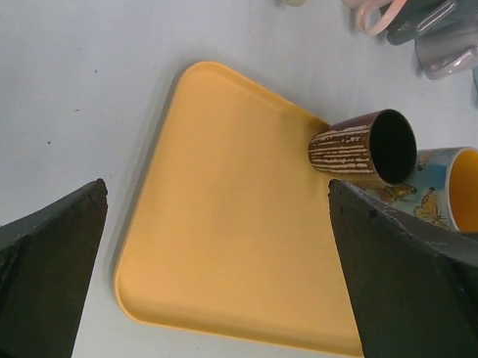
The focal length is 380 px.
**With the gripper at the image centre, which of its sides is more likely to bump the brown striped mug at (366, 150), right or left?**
right

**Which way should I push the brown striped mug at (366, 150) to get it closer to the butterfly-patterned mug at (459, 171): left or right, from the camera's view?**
right

